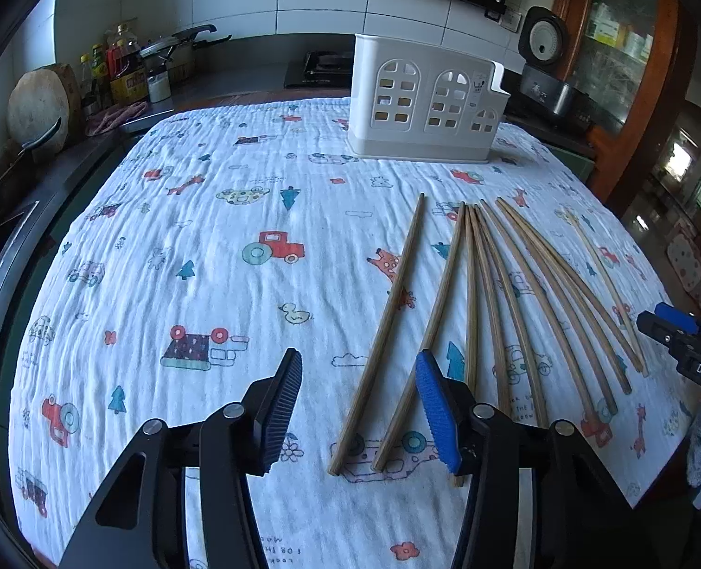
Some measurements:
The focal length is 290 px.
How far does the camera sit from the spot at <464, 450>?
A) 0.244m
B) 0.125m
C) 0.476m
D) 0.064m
D
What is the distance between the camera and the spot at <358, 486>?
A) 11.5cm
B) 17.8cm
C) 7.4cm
A
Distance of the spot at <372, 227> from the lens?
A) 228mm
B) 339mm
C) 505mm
A
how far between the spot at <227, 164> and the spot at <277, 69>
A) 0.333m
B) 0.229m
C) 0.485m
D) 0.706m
D
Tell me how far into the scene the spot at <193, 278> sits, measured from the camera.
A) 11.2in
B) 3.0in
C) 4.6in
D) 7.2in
D
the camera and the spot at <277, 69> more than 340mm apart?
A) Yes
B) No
A
